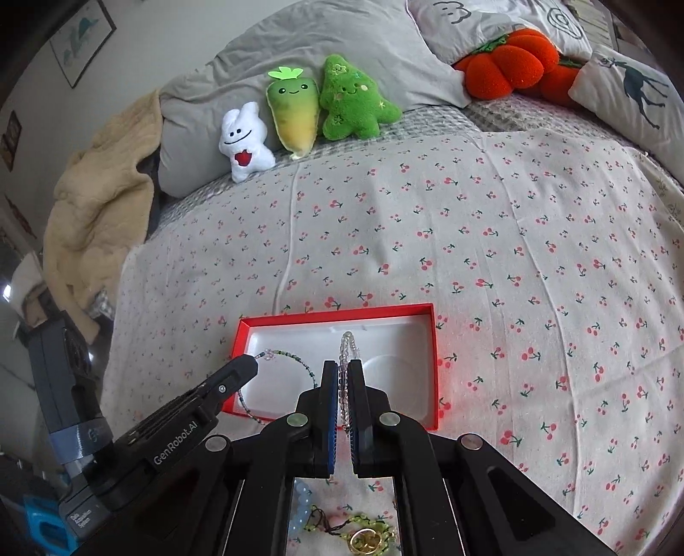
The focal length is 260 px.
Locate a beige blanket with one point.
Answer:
(98, 213)

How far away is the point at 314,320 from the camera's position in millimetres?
228

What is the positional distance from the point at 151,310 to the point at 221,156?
16.40 inches

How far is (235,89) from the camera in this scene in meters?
0.474

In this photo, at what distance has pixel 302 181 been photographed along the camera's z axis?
376 millimetres

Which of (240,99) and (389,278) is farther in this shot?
(240,99)

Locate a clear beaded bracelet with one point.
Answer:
(348, 342)

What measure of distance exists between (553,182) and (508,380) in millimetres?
277

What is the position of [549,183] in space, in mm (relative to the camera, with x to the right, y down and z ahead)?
(279, -159, 248)

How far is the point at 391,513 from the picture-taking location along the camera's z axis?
15.7 centimetres

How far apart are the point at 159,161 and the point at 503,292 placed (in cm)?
93.2

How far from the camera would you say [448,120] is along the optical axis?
1.425 ft

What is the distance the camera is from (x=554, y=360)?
0.567ft

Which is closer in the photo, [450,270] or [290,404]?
[290,404]

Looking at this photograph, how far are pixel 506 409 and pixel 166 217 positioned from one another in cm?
94.1

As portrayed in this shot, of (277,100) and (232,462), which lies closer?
(232,462)

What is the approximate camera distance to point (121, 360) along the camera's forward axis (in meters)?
0.406

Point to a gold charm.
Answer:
(364,542)

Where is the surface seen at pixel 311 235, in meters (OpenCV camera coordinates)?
(-0.043, -0.088, 0.345)

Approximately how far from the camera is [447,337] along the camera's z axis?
8.87 inches
